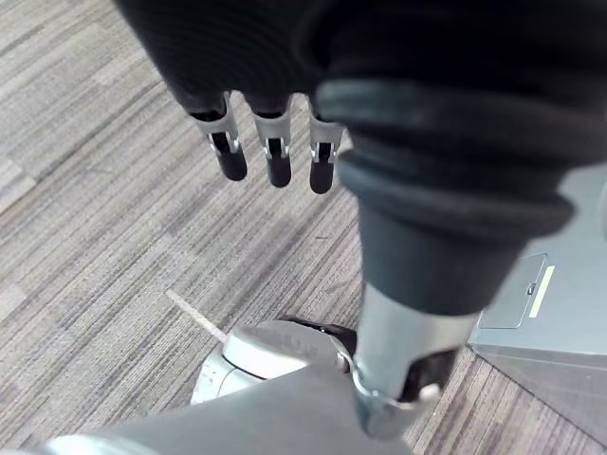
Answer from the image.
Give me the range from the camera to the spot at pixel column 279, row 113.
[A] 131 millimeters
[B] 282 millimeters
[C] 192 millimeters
A
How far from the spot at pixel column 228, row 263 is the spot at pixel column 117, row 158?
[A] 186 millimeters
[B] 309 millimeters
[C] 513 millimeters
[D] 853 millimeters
B
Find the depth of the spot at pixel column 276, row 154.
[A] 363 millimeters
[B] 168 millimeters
B
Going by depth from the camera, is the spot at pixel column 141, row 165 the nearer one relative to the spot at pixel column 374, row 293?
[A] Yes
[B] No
B
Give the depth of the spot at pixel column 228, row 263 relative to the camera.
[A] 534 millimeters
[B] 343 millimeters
A
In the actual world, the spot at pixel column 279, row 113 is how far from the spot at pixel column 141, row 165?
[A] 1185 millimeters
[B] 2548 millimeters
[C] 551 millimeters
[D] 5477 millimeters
C
